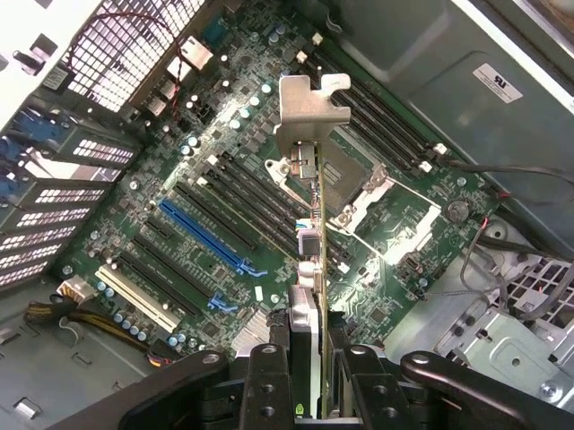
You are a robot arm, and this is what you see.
1. Do you think the spot at pixel column 398, row 118 or the spot at pixel column 556, row 184 is closer to the camera?
(A) the spot at pixel column 398, row 118
(B) the spot at pixel column 556, row 184
B
2. How far is the CPU socket at column 358, row 193 from where the picture was taken?
(A) 64.0 cm
(B) 32.1 cm
(C) 127.9 cm
B
3. which is nearer, the spot at pixel column 61, row 100 or the green motherboard at column 215, row 180
(A) the green motherboard at column 215, row 180
(B) the spot at pixel column 61, row 100
B
4. For this image, determine the depth of the spot at pixel column 336, row 163.
(A) 31.9 cm
(B) 55.5 cm
A
5. What is the direct line distance between the green motherboard at column 215, row 180 and the CPU socket at column 358, row 193?
(A) 12.8 cm
(B) 57.6 cm
(C) 6.1 cm
(D) 27.2 cm
A
6. Need depth of the spot at pixel column 99, row 166 from the camera.
(A) 26.6 cm
(B) 13.4 cm
A
